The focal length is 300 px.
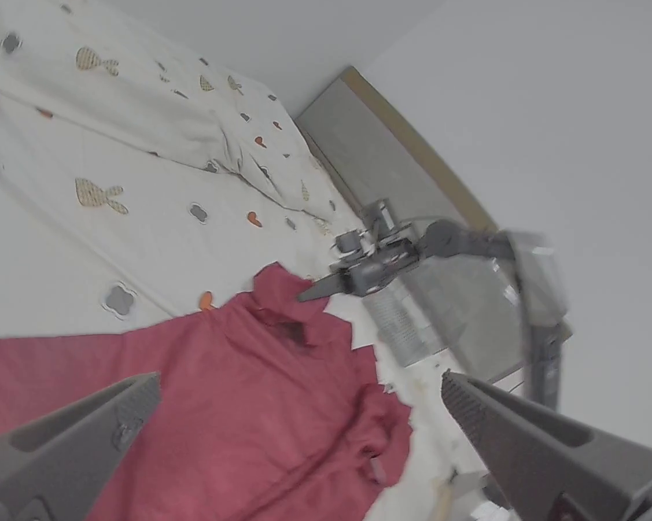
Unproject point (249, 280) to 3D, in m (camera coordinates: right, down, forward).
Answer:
(-0.129, 0.035, 0.498)

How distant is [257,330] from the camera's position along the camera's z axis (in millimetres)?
417

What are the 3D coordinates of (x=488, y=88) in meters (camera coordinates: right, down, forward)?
(0.756, -0.755, 1.150)

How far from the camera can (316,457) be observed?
14.21 inches

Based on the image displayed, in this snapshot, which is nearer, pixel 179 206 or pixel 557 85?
pixel 179 206

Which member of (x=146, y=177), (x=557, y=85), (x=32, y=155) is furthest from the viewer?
(x=557, y=85)

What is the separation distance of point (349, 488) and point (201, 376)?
25.6 cm

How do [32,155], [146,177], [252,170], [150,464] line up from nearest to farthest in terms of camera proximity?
[150,464]
[32,155]
[146,177]
[252,170]

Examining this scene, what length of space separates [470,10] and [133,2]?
59.19 inches

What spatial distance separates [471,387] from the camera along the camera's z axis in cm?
8.4

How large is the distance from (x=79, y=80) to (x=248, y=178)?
411mm

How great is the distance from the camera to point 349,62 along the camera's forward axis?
1.29 metres

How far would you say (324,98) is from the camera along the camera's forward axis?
1373 millimetres

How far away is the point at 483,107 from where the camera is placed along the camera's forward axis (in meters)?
1.17

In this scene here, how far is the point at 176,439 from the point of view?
252 millimetres

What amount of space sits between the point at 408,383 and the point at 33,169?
0.84m

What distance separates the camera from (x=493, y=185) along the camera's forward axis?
3.853 ft

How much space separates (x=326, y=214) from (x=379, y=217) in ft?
1.37

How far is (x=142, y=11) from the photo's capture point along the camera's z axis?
59.9cm

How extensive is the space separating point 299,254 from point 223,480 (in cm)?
49.5

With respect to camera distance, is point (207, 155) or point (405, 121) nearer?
point (207, 155)

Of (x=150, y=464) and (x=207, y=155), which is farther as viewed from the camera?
(x=207, y=155)

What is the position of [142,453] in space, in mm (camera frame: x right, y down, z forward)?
(-160, 179, 218)
